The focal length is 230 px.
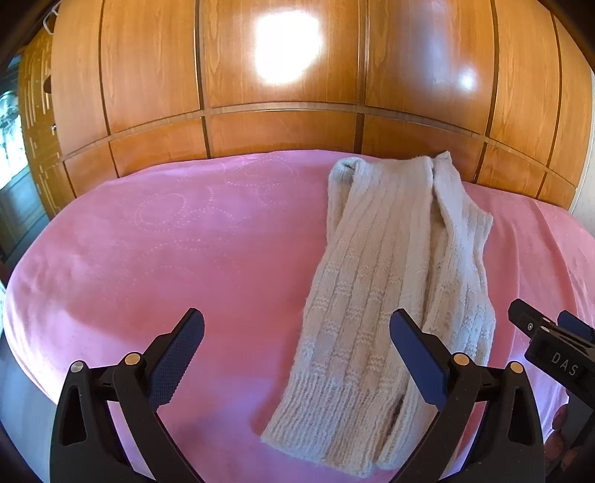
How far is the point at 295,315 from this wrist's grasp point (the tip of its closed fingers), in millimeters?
85

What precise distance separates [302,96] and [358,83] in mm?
131

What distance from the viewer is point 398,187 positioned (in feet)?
1.061

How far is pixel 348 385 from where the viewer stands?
5.75 inches

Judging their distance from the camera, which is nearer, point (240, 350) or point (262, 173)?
point (240, 350)

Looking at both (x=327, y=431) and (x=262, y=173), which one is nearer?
(x=327, y=431)

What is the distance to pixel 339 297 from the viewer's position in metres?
0.208

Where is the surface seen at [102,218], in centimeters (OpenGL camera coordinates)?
(-37.8, 5.7, -33.0)

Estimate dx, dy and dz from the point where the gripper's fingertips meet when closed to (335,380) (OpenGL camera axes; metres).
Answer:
(0.032, -0.065, -0.019)

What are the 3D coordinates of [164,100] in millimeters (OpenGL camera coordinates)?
(-319, 360, -408)

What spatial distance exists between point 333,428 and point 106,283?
0.306 m

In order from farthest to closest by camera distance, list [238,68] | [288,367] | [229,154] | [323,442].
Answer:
[229,154] → [238,68] → [288,367] → [323,442]

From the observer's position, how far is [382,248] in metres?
0.250

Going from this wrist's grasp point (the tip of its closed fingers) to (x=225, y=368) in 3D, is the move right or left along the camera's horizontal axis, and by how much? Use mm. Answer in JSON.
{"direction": "left", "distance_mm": 57}

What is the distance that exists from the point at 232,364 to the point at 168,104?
575 mm

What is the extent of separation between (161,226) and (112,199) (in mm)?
216

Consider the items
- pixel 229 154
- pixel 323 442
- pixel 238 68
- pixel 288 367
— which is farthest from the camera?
pixel 229 154

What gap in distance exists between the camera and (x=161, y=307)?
208mm

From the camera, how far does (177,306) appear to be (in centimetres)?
21.1

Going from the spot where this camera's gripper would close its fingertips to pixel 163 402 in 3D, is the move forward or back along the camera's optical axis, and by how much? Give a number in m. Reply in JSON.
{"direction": "back", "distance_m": 0.072}

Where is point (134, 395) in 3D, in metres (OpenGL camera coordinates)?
(-0.046, -0.043, -0.043)

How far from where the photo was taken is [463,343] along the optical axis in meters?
0.140

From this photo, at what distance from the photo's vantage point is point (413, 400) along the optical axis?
0.123 m

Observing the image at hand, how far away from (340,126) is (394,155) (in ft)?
0.513

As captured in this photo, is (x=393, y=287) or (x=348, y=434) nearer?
(x=348, y=434)

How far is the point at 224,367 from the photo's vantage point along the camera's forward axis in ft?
0.549

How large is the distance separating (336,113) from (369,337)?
0.480m
